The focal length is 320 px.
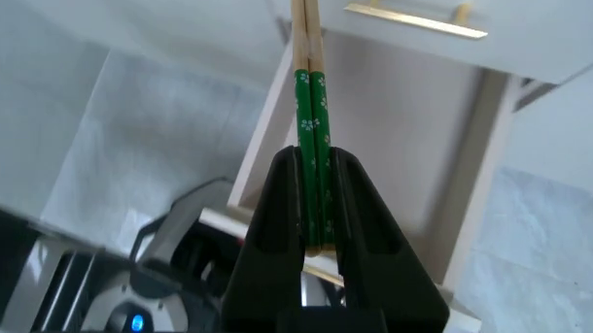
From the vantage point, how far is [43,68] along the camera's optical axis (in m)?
0.983

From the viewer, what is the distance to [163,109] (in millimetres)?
1139

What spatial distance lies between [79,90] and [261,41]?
2.888ft

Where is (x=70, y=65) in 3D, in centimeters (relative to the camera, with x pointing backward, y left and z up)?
(-105.6, 77.0, 34.5)

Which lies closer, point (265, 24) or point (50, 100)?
point (265, 24)

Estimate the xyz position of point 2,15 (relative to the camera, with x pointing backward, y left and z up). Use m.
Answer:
(-0.843, 0.800, 0.413)

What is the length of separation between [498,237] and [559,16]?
76.3cm

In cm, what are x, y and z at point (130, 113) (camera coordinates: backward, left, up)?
(-115.6, 61.2, 19.8)

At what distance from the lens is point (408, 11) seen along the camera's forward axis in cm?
38.7

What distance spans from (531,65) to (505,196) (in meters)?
0.630

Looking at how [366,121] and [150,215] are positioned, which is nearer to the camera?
[366,121]

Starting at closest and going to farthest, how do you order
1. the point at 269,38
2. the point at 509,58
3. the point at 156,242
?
the point at 509,58, the point at 269,38, the point at 156,242

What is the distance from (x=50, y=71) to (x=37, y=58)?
0.179ft

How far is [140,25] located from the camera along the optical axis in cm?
73.6

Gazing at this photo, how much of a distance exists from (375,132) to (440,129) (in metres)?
0.125

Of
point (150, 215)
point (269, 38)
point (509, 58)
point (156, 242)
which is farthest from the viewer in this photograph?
point (150, 215)

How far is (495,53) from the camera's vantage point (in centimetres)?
41.6

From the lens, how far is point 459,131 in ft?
2.030

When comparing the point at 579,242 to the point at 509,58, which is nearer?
the point at 509,58

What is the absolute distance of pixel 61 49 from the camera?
1.011m

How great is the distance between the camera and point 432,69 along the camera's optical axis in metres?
0.640

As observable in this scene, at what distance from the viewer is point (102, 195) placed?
3.795 feet

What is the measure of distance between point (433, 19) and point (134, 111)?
3.553 feet
